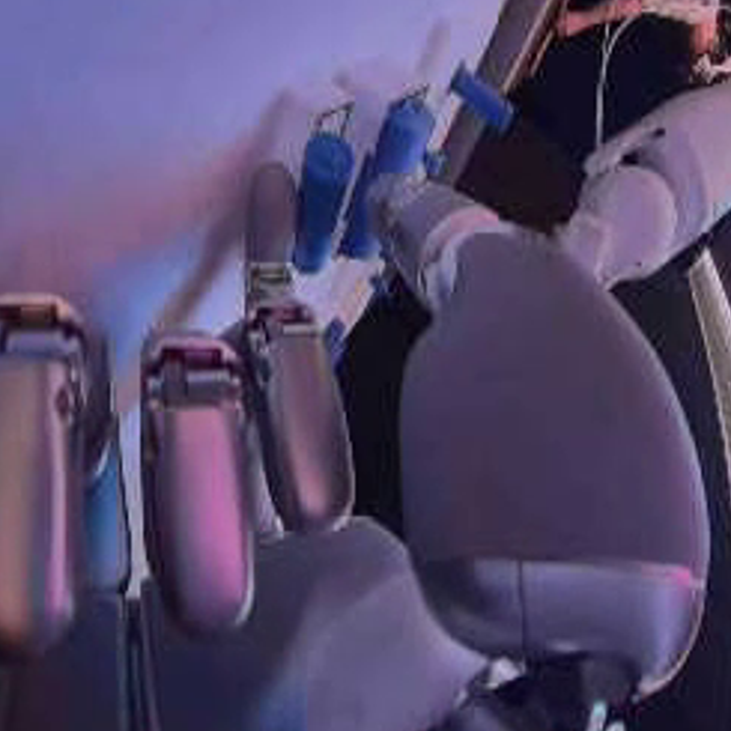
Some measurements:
Operator: What's the distance to pixel [132, 284] from the camera position? Tell me briefly.
Robot: The camera is 9.4 centimeters from pixel [132, 284].
Operator: Say the depth of pixel [631, 147]. Tell me briefly.
Robot: It's about 32.2 centimeters away.
Operator: Need to know if pixel [654, 228] is further from the camera than pixel [16, 252]. (Y/N)
Robot: Y
Operator: Pixel [654, 228] to pixel [365, 144], how far? Tell me briefly.
Robot: The distance is about 30.8 centimeters.
Operator: Looking at this photo, would you say pixel [365, 144] is nearer to the camera than pixel [243, 28]? (Y/N)
Robot: N
Operator: From this vantage point, how far off is pixel [156, 67]? Tell me briefly.
Robot: Depth: 6.3 centimeters.
